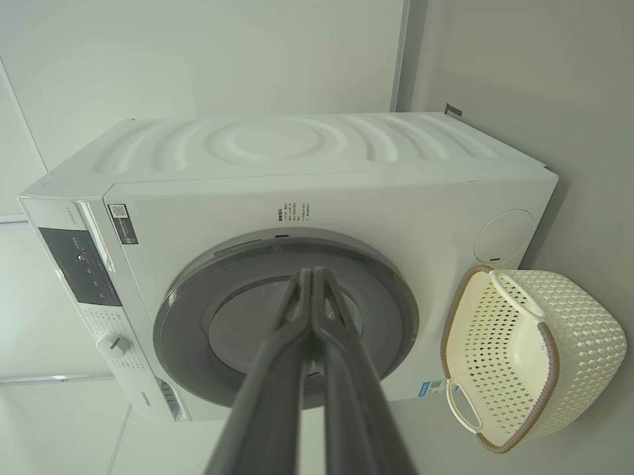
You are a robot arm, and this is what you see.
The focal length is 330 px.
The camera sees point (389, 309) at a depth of 568 mm.
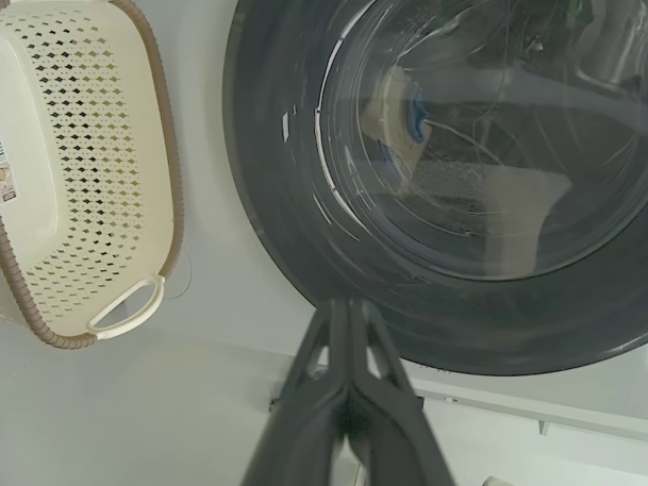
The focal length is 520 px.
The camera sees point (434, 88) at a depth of 511 mm.
